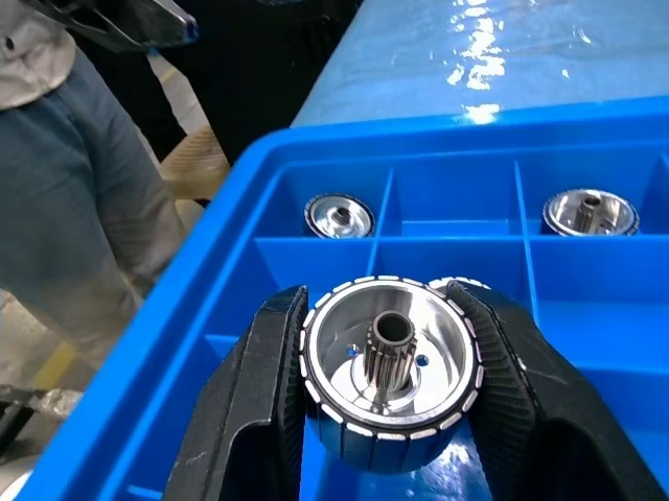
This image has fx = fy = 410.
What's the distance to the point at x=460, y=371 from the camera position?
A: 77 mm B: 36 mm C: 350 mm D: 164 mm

A: 77 mm

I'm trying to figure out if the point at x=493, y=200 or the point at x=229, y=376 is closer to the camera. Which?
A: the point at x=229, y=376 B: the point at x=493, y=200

A: the point at x=229, y=376

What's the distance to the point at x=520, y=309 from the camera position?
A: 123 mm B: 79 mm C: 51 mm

B: 79 mm

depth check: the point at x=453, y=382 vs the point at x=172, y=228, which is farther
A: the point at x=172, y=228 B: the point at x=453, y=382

A: the point at x=172, y=228

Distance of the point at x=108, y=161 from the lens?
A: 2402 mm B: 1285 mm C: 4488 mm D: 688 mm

D: 688 mm

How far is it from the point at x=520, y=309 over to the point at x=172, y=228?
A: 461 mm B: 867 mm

B: 867 mm

